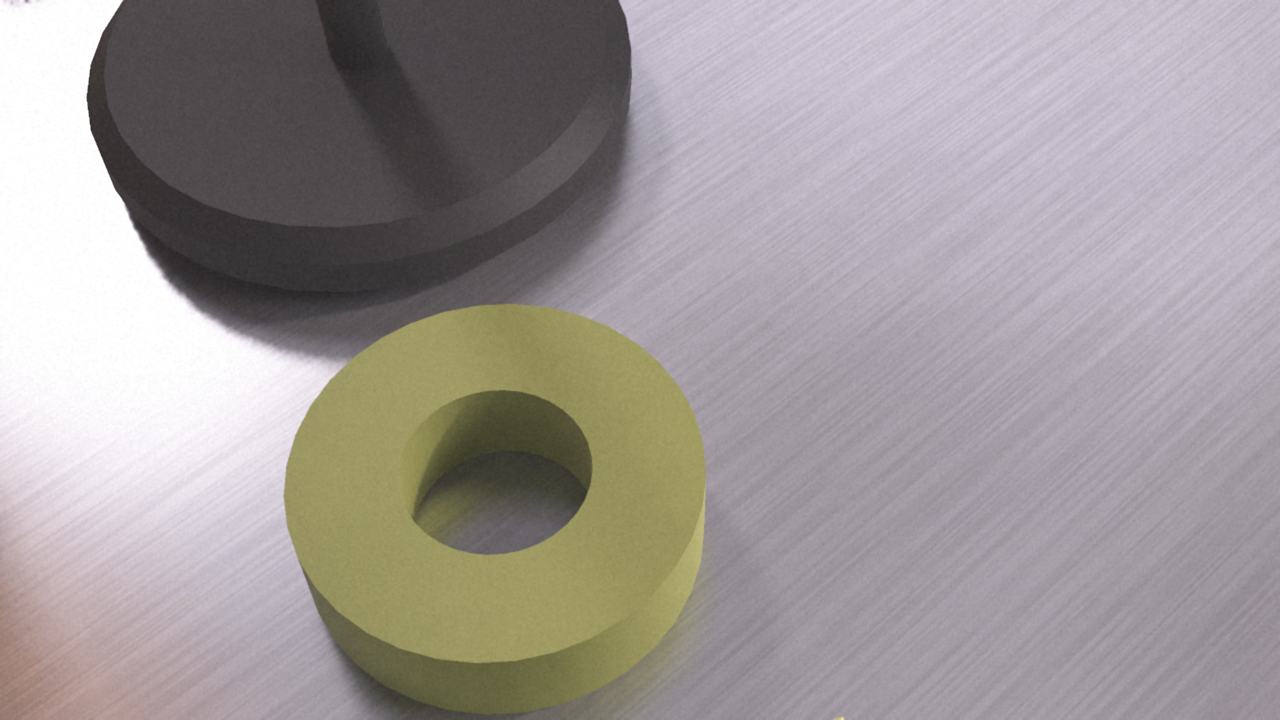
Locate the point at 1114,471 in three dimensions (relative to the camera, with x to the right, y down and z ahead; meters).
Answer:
(0.084, 0.020, 0.284)

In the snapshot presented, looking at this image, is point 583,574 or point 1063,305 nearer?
point 583,574

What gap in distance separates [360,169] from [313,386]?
0.043 m

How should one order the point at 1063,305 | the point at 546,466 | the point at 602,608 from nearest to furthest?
1. the point at 602,608
2. the point at 546,466
3. the point at 1063,305

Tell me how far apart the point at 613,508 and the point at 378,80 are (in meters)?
0.111

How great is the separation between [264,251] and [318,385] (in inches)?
1.06

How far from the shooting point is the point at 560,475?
0.284m

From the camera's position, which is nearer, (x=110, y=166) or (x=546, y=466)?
(x=546, y=466)

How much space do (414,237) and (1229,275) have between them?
0.157 metres

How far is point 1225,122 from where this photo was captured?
1.095 ft

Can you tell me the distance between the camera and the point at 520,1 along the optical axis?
1.089ft

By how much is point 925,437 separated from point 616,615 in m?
0.074

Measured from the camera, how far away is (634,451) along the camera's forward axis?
0.265m

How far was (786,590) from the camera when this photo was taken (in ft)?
0.887

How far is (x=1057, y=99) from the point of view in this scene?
1.110ft

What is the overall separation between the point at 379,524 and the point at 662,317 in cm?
7.5

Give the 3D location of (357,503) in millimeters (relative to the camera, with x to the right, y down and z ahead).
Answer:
(-46, 23, 259)

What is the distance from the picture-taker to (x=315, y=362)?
11.80 inches

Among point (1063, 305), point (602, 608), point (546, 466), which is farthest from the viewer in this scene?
point (1063, 305)

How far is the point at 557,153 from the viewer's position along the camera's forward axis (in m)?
0.308

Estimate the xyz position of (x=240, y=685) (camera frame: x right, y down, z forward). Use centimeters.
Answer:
(-6.5, 5.3, 26.1)

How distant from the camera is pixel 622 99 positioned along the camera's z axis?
322mm

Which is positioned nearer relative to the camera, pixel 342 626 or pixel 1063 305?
pixel 342 626
